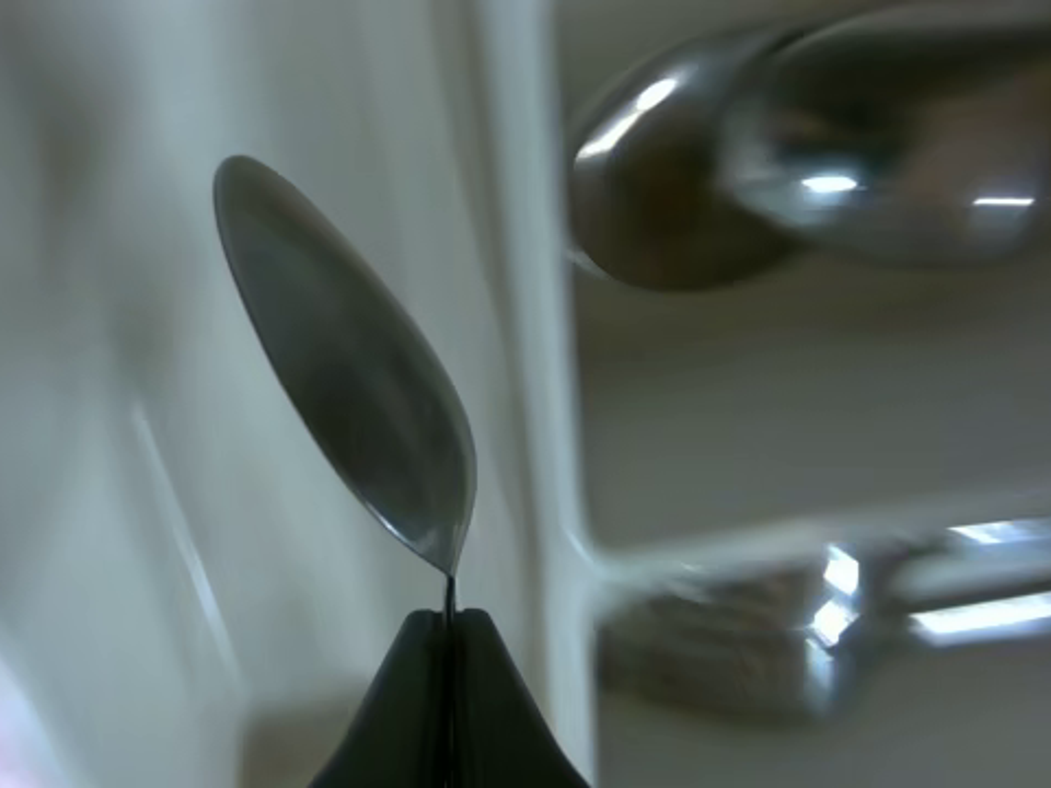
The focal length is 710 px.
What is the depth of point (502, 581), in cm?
15.8
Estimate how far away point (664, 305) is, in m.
0.13
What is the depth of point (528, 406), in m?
0.14
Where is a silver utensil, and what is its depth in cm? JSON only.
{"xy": [664, 237], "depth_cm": 12.9}
